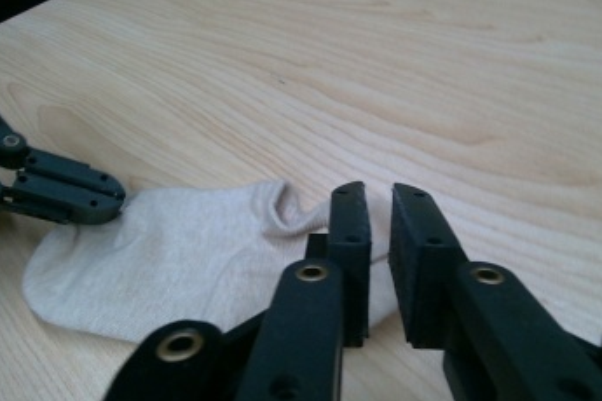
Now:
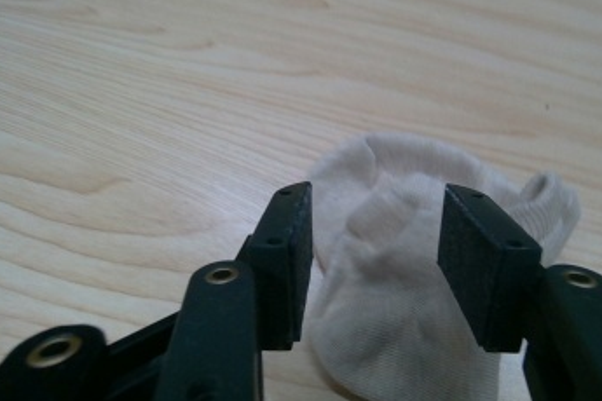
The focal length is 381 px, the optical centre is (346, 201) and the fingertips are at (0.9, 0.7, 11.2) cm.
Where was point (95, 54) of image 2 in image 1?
[441, 44]
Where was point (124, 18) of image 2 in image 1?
[456, 18]
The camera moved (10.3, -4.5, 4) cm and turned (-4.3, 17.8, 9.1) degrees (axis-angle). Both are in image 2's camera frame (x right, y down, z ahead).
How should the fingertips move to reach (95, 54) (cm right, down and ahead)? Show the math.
Same point in image 1: (441, 44)
Lens distortion: small
Corrected for the turn = (441, 44) rotated by (4.3, -17.8, -9.1) degrees = (294, 9)
Shift in x = 294 - 95 = 199 px
Pixels from centre = 294 - 346 = -52 px
Depth = (focal length * move right - pixels from centre * move ahead) / shift = (381 * 10.3 - (-52) * 4) / 199 = (3924.3 - (-208)) / 199 = 4132.3 / 199 = 20.8 cm
Right of the camera ≈ -13.9 cm
Down from the camera ≈ -8.1 cm
From the fingertips = (right, down, depth) - fingertips = (-13.9, -8.1, 20.8) - (0.9, 0.7, 11.2) = (-14.8, -8.8, 9.6) cm
If I closed now, would that point be between the fingertips? no
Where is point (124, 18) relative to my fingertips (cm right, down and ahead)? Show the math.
Same point in image 1: (456, 18)
Lens distortion: small
Corrected for the turn = (456, 18) rotated by (4.3, -17.8, -9.1) degrees = (304, -19)
Shift in x = 304 - 124 = 180 px
Pixels from centre = 304 - 346 = -42 px
Depth = (focal length * move right - pixels from centre * move ahead) / shift = (381 * 10.3 - (-42) * 4) / 180 = (3924.3 - (-168)) / 180 = 4092.3 / 180 = 22.7 cm
Right of the camera ≈ -13.4 cm
Down from the camera ≈ -11.1 cm
From the fingertips = (right, down, depth) - fingertips = (-13.4, -11.1, 22.7) - (0.9, 0.7, 11.2) = (-14.3, -11.8, 11.5) cm
If I closed now, would that point be between the fingertips? no
